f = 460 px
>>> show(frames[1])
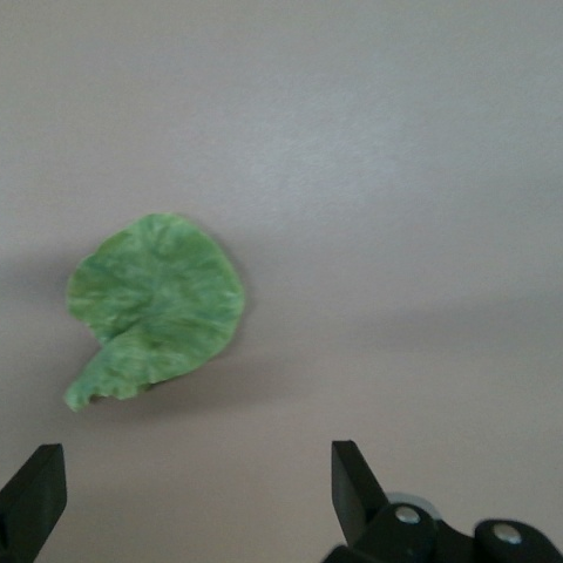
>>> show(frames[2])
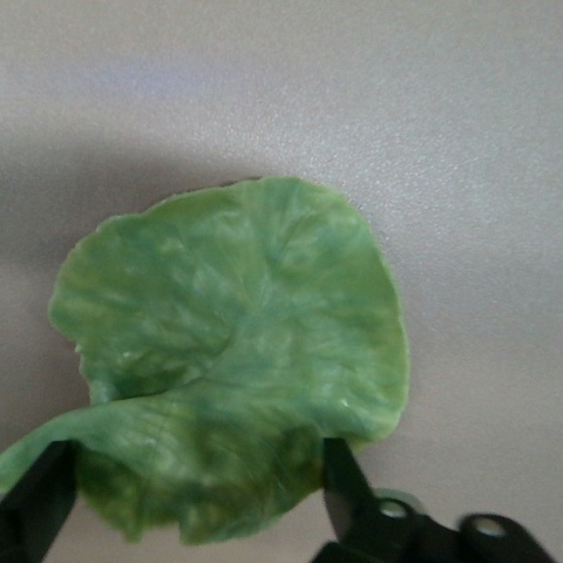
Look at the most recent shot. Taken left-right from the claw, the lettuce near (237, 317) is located 0.5 inches right.
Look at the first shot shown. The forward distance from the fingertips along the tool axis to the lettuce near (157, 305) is 5.4 inches.
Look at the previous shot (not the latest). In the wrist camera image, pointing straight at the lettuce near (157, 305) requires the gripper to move up.
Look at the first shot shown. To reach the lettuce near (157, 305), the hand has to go left.
